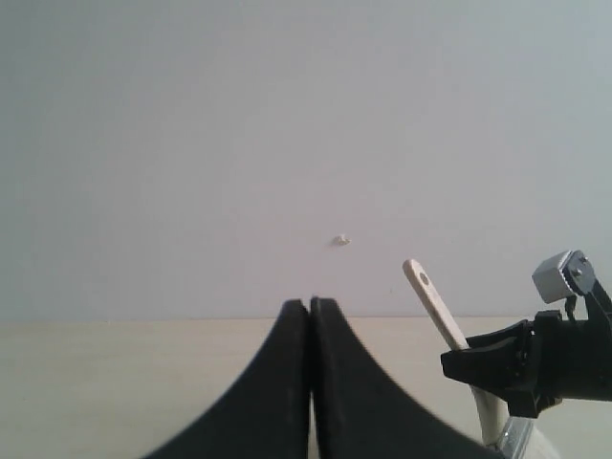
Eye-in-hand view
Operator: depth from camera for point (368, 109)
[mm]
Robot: 669 millimetres
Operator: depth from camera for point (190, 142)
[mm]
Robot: 660 millimetres
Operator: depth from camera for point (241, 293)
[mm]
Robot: 725 millimetres
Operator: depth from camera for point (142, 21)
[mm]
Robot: 615 millimetres
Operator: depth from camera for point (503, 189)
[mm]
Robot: 719 millimetres
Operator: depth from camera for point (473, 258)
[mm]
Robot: 744 millimetres
